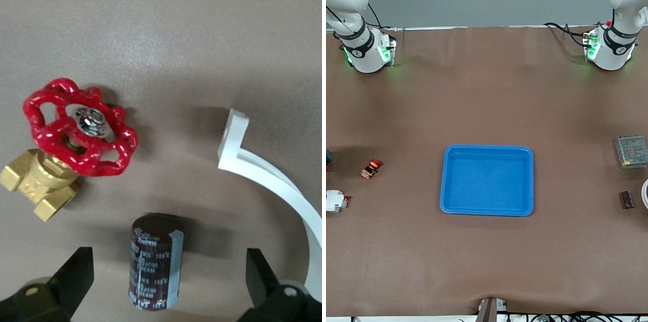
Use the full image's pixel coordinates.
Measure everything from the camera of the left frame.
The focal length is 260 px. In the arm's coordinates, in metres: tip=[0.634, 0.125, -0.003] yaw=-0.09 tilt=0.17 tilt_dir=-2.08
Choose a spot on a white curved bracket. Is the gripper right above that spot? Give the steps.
White curved bracket: at (284, 194)
Going straight down, the gripper lands at: (169, 262)
Offset right in the picture ≈ 0.060 m
Offset up in the picture ≈ 0.055 m
Picture right, in the arm's axes = (cos(yaw), sin(yaw)) = (cos(-0.09), sin(-0.09)) = (0.996, -0.090)
Picture up, in the arm's axes = (-sin(yaw), cos(yaw)) = (0.090, 0.996)
Move = offset right × picture right + offset up × picture up = 0.060 × (0.996, -0.090) + 0.055 × (0.090, 0.996) = (0.065, 0.049) m
Goal = tip + move = (0.634, 0.125) + (0.065, 0.049) = (0.699, 0.174) m
Length of the move = √(0.065² + 0.049²) = 0.081 m
Lined up (within 0.02 m)? 0.081 ≥ 0.02, so no
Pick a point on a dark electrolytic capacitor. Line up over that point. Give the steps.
Dark electrolytic capacitor: at (156, 261)
Going straight down, the gripper lands at: (169, 262)
Offset right in the picture ≈ -0.003 m
Offset up in the picture ≈ 0.018 m
Picture right, in the arm's axes = (cos(yaw), sin(yaw)) = (cos(-0.09), sin(-0.09)) = (0.996, -0.090)
Picture up, in the arm's axes = (-sin(yaw), cos(yaw)) = (0.090, 0.996)
Move = offset right × picture right + offset up × picture up = -0.003 × (0.996, -0.090) + 0.018 × (0.090, 0.996) = (-0.001, 0.018) m
Goal = tip + move = (0.634, 0.125) + (-0.001, 0.018) = (0.633, 0.143) m
Length of the move = √((-0.001)² + 0.018²) = 0.018 m
Lined up before moving (within 0.02 m)? 0.018 < 0.02, so yes
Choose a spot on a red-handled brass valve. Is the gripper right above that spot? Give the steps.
Red-handled brass valve: at (80, 131)
Going straight down, the gripper lands at: (169, 262)
Offset right in the picture ≈ -0.028 m
Offset up in the picture ≈ 0.088 m
Picture right, in the arm's axes = (cos(yaw), sin(yaw)) = (cos(-0.09), sin(-0.09)) = (0.996, -0.090)
Picture up, in the arm's axes = (-sin(yaw), cos(yaw)) = (0.090, 0.996)
Move = offset right × picture right + offset up × picture up = -0.028 × (0.996, -0.090) + 0.088 × (0.090, 0.996) = (-0.020, 0.090) m
Goal = tip + move = (0.634, 0.125) + (-0.020, 0.090) = (0.614, 0.215) m
Length of the move = √((-0.020)² + 0.090²) = 0.092 m
Lined up (within 0.02 m)? 0.092 ≥ 0.02, so no
